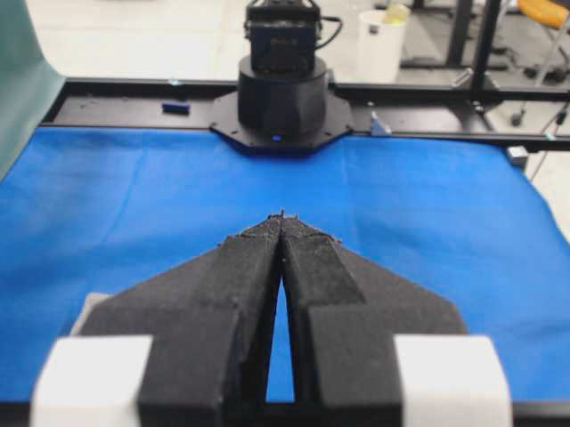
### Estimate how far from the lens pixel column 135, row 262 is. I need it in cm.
Roughly 13.7 cm.

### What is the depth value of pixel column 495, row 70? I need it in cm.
274.8 cm.

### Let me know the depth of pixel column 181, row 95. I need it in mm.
It's roughly 739 mm from the lens.

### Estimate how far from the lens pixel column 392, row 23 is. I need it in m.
Depth: 2.646 m.

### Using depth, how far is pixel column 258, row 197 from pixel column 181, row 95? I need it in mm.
Straight line: 255 mm.

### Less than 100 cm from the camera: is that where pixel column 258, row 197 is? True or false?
true

